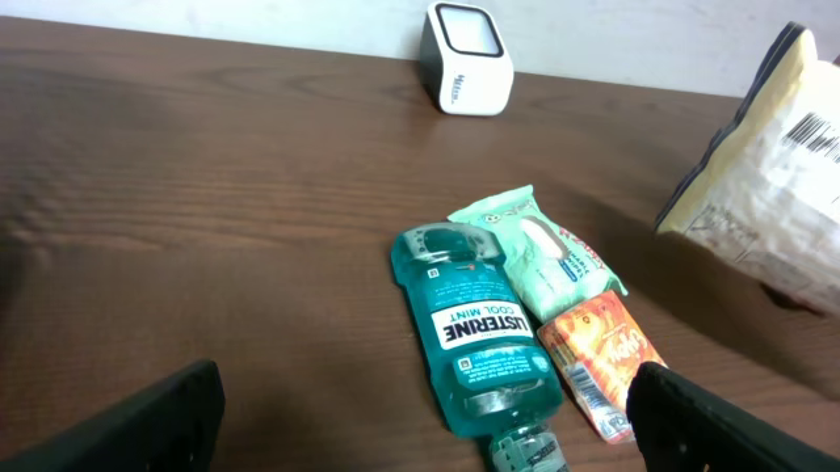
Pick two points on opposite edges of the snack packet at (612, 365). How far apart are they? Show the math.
True size ≈ 5.2 cm
Endpoints: (573, 393), (648, 341)
Size in pixels = √((648 − 573)² + (393 − 341)²) = 91 px
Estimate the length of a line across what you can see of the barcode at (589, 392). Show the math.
True size ≈ 2.5 cm
Endpoints: (572, 367), (599, 407)
Size in pixels = √((599 − 572)² + (407 − 367)²) = 48 px
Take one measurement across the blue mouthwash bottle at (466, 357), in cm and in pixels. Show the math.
True size ≈ 6.1 cm
Endpoints: (429, 372), (532, 332)
Size in pixels = √((532 − 429)² + (372 − 332)²) = 110 px
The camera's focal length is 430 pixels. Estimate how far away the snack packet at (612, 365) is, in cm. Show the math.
Distance from the camera = focal length × true size / size in pixels = 430 × 5.2 / 91 = 24.6 cm
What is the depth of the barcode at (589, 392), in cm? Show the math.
Distance from the camera = focal length × true size / size in pixels = 430 × 2.5 / 48 = 22.4 cm
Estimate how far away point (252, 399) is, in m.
0.217
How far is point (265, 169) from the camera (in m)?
0.351
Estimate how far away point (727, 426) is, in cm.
6.6
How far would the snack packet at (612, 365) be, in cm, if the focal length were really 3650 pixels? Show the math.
Distance from the camera = focal length × true size / size in pixels = 3650 × 5.2 / 91 = 208.6 cm
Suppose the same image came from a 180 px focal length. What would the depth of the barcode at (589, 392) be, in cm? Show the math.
Distance from the camera = focal length × true size / size in pixels = 180 × 2.5 / 48 = 9.4 cm
